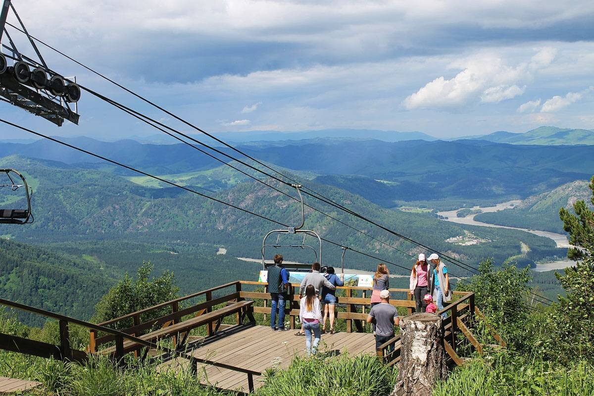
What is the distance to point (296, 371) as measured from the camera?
8.81 metres

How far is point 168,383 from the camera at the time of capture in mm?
8359

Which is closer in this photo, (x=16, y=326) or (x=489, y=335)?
(x=489, y=335)

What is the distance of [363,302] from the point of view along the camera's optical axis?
1509 cm

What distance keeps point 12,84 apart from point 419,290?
970 cm

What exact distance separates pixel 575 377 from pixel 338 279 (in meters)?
7.36

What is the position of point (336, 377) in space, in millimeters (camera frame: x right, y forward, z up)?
(598, 8547, -2701)

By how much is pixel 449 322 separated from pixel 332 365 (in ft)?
14.5

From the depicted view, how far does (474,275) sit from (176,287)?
37.1 meters

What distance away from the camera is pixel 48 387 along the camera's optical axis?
8.26 metres

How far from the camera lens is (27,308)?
26.8ft

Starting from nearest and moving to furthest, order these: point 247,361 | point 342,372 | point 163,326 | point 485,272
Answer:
1. point 342,372
2. point 247,361
3. point 163,326
4. point 485,272

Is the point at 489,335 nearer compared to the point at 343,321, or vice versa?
the point at 489,335

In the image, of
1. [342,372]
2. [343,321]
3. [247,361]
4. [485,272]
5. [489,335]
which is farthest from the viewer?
[485,272]

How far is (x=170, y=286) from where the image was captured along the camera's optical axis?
54.7 meters

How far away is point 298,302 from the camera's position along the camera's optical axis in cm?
1570

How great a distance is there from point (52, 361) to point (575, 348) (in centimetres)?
1321

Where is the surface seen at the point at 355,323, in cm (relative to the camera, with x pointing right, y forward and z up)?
(162, 1572, -348)

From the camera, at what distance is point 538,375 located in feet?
25.1

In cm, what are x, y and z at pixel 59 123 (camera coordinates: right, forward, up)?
(-469, 1125, 146)

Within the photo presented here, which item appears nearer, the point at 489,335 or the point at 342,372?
the point at 342,372

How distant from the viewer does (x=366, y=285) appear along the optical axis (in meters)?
17.3

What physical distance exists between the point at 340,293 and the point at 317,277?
4718cm
